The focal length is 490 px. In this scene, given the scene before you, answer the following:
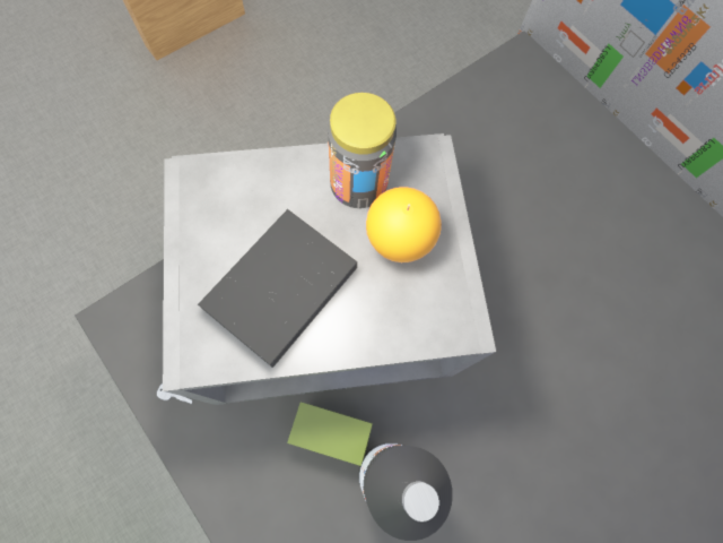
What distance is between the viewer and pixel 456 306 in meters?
0.56

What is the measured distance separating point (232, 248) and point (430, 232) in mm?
233

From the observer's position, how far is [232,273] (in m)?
0.54

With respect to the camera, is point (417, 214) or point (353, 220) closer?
point (417, 214)

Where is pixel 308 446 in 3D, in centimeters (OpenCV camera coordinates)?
(-7.1, 23.6, 65.9)

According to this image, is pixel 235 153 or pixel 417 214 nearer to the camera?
pixel 417 214

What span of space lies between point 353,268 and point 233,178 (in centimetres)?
19.3

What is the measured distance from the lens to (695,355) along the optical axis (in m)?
0.79

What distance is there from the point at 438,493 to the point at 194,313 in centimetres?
31.7

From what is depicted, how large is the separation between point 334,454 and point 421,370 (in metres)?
0.18

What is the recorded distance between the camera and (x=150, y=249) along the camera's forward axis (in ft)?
5.61

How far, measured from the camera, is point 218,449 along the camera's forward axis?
715 millimetres

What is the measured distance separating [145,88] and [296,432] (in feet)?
5.75

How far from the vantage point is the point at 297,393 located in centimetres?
72.9

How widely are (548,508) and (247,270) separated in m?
0.55

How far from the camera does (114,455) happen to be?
4.896ft

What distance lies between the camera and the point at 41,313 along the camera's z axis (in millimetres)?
1624

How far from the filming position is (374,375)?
0.74 meters

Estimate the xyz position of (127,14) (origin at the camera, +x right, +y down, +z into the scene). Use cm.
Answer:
(-98.4, -107.9, 204.3)

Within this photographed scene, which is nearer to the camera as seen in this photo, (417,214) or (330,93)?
(417,214)

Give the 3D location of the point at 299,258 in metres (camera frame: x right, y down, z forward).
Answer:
(-0.069, -0.015, 0.546)

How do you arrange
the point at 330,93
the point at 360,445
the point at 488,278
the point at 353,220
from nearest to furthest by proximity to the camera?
the point at 353,220
the point at 360,445
the point at 488,278
the point at 330,93

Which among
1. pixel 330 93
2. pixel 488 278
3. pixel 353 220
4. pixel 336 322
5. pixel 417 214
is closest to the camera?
pixel 417 214
